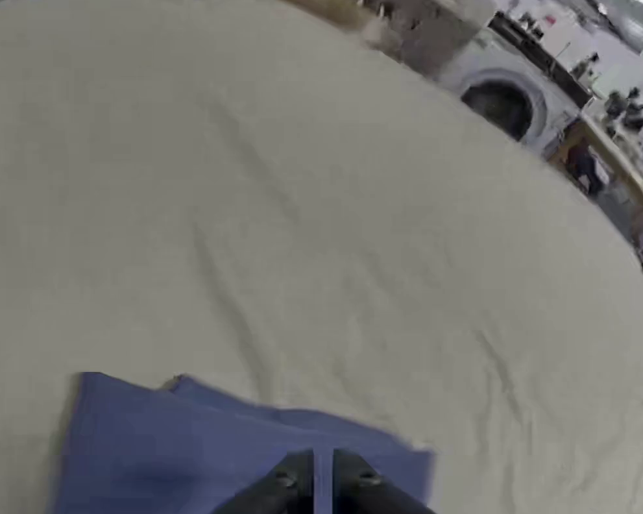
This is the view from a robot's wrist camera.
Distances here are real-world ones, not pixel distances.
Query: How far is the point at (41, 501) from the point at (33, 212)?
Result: Looks like 19.6cm.
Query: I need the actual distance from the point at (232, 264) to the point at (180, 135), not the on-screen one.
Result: Somewhere around 15.1cm.
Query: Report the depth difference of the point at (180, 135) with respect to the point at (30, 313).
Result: 14.7cm more distance.
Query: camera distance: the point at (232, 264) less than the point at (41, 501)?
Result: nope
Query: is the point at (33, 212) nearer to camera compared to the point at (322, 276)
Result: yep
